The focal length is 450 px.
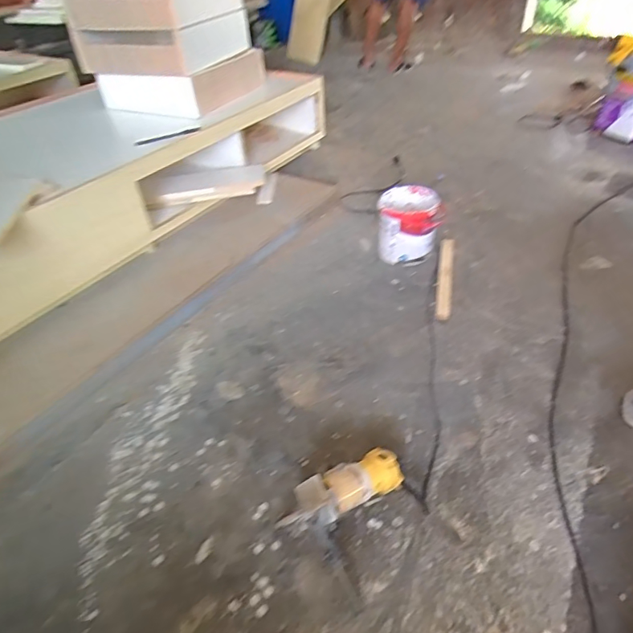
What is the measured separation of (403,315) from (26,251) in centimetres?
98.6

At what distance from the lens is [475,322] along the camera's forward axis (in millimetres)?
1215

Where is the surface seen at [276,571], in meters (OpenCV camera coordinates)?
(-0.070, 0.447, 0.793)

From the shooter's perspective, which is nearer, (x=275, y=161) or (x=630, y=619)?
(x=630, y=619)

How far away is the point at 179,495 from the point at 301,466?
25.0cm

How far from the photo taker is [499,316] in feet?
4.02

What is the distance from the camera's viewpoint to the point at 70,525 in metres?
0.87

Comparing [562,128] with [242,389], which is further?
[562,128]

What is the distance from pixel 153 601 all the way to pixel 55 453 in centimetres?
41.6

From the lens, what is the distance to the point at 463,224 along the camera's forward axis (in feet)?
5.14

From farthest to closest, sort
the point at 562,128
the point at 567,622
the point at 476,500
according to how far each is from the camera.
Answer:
the point at 562,128
the point at 476,500
the point at 567,622

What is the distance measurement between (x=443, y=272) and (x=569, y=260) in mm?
391

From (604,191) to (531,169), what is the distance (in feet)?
0.90

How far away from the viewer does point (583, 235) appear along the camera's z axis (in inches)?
57.85

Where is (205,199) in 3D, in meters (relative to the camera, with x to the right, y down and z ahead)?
(-0.373, -0.391, 1.511)

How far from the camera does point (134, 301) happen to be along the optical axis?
4.383 feet

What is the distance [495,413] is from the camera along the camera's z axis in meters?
1.00

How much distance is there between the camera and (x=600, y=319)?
1.19m

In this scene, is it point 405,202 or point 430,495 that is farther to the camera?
point 405,202

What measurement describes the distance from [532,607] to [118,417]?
901mm

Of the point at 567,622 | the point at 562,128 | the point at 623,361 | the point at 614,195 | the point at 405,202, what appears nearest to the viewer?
the point at 567,622

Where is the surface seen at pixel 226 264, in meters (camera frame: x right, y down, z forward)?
(-0.284, -0.164, 1.431)

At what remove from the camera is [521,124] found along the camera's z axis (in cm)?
217.8
